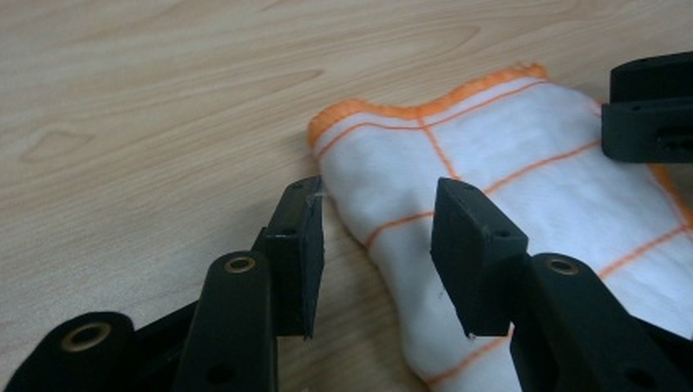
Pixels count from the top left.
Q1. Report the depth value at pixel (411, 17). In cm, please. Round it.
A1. 19 centimetres

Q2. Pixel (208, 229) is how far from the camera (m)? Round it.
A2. 0.11 metres

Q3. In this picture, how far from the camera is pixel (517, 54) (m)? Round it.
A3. 0.19 metres

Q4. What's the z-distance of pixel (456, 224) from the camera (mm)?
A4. 83 millimetres

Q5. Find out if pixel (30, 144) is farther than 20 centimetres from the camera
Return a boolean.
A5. False

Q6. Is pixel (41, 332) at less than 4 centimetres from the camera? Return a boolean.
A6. False

